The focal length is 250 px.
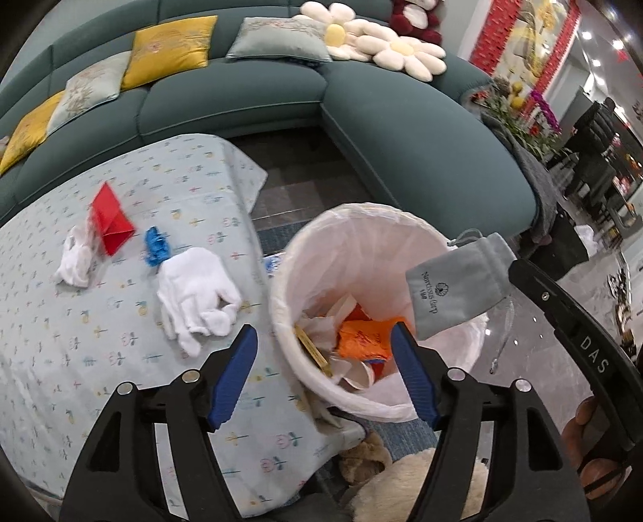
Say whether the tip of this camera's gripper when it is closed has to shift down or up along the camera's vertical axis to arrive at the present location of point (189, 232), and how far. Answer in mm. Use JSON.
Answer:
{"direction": "up", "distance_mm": 71}

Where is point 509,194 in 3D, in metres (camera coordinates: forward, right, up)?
(0.553, 0.546, 0.195)

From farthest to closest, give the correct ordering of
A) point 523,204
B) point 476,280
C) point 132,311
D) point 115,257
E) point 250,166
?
point 523,204 > point 250,166 > point 115,257 > point 132,311 > point 476,280

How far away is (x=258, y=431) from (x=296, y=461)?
4.6 centimetres

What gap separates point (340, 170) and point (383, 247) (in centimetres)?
79.5

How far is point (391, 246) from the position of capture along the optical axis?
354mm

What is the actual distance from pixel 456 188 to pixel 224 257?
512 mm

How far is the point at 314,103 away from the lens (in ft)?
2.598

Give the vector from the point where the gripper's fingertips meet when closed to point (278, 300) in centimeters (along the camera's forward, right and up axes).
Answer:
(8.7, -3.9, 0.0)

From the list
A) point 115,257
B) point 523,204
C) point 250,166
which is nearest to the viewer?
point 115,257

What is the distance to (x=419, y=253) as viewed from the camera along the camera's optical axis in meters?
0.336

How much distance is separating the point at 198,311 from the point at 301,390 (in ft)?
0.406

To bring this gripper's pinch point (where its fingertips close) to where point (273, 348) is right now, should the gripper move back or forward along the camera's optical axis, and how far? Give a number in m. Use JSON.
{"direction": "forward", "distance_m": 0.094}

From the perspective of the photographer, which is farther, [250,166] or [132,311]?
[250,166]

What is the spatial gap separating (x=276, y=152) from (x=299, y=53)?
0.479 m

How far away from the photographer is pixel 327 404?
0.259 meters

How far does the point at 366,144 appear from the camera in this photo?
2.059ft

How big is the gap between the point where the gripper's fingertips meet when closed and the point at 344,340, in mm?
268

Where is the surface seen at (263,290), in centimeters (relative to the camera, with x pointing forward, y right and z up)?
(26.0, -6.3, -3.1)

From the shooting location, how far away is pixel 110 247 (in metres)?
0.234

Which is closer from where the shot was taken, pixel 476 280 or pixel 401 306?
pixel 476 280

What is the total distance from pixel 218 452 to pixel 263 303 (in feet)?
0.532

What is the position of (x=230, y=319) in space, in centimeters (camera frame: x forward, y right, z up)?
(22.6, -9.0, -5.7)

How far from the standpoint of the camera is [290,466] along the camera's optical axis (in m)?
0.167

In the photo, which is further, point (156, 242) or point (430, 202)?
point (430, 202)

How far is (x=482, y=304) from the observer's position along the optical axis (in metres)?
0.162

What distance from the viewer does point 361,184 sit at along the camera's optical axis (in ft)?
3.370
